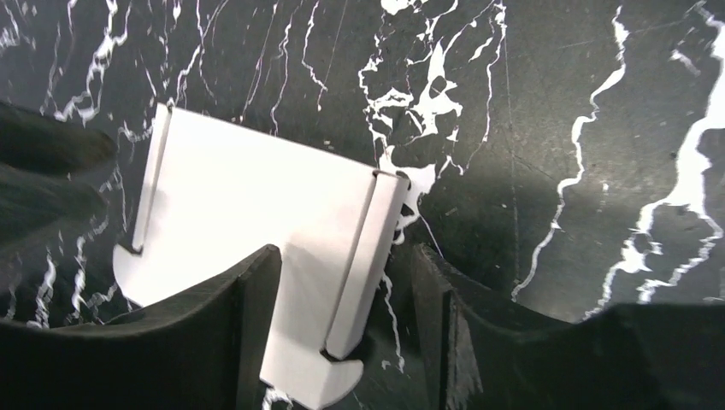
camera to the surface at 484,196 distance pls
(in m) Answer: 0.156 m.
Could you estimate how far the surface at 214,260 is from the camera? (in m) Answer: 0.176 m.
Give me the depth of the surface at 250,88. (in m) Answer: 0.197 m.
